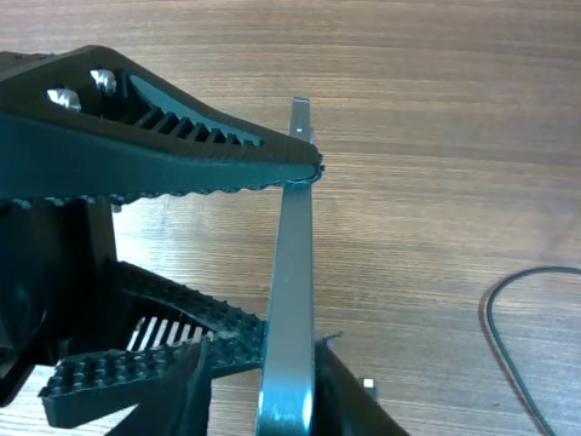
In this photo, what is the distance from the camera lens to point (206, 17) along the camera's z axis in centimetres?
47.0

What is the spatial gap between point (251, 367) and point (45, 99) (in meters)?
0.104

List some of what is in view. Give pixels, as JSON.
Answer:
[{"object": "phone", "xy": [288, 267]}]

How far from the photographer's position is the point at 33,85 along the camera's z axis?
3.32 inches

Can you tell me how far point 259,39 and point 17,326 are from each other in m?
0.431

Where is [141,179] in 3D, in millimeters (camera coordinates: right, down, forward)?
(-36, -9, 91)

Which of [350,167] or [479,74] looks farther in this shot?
[479,74]

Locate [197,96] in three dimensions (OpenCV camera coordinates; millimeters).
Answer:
(-105, -138, 436)

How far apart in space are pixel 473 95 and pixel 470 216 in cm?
14.1

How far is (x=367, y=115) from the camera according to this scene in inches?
17.02

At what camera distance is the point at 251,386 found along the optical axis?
34.8cm

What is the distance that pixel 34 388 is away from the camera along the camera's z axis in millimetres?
342

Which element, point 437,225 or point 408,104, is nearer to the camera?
point 437,225

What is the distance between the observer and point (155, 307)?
0.158 m

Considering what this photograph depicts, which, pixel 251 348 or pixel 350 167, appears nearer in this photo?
pixel 251 348

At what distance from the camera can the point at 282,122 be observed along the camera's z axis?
16.84 inches

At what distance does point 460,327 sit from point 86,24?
539 mm

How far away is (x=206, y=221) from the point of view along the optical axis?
0.393 meters
